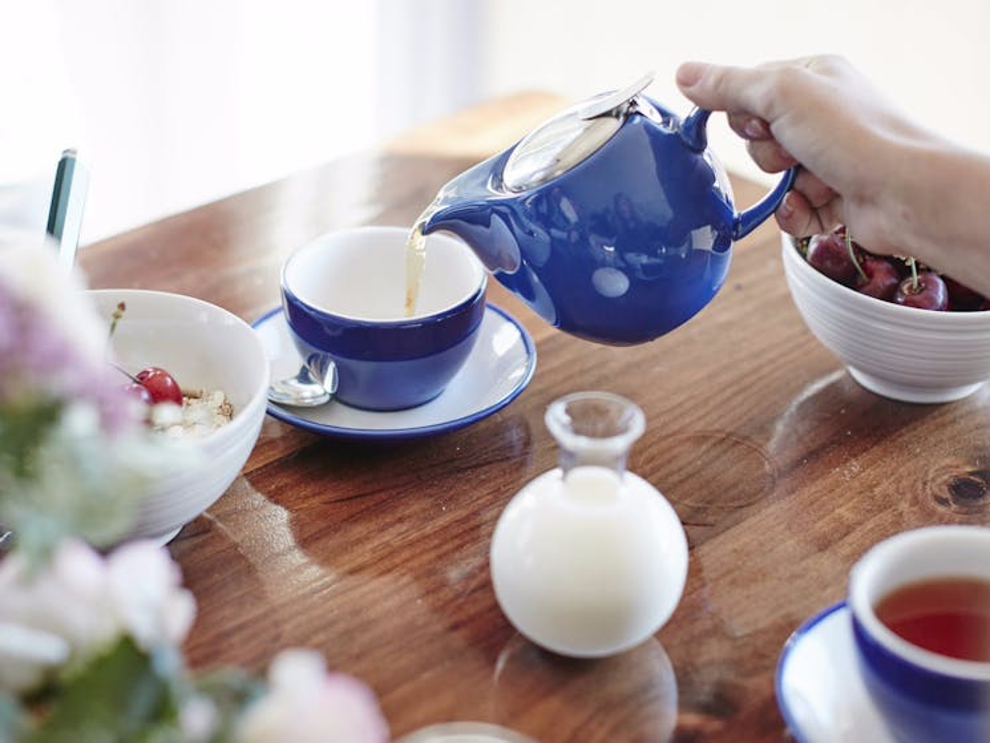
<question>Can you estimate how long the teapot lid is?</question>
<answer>about 0.087 meters</answer>
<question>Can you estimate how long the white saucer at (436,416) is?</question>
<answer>about 0.143 meters</answer>
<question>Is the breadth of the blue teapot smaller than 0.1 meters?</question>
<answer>no</answer>
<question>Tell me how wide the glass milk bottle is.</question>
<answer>about 0.083 meters</answer>
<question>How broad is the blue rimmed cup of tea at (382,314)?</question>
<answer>about 0.104 meters</answer>
